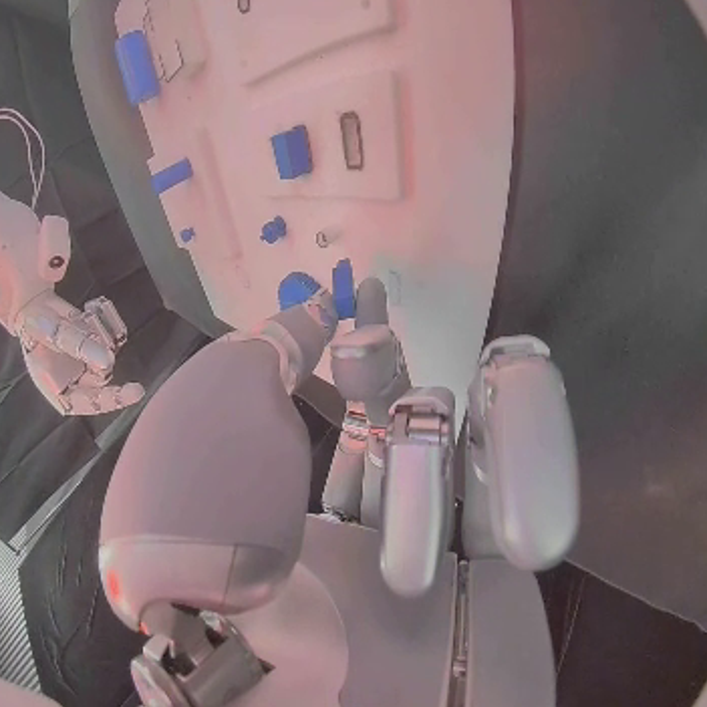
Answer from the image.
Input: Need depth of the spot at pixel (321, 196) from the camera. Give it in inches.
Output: The camera is 6.4 inches from the spot at pixel (321, 196).
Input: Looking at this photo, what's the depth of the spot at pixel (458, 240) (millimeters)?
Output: The spot at pixel (458, 240) sits about 135 millimeters away.
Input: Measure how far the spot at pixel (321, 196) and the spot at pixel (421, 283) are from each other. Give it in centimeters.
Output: Roughly 7.5 centimeters in a straight line.
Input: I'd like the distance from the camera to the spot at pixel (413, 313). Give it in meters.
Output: I'd say 0.177 meters.
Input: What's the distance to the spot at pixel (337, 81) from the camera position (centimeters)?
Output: Its depth is about 11.5 centimeters.
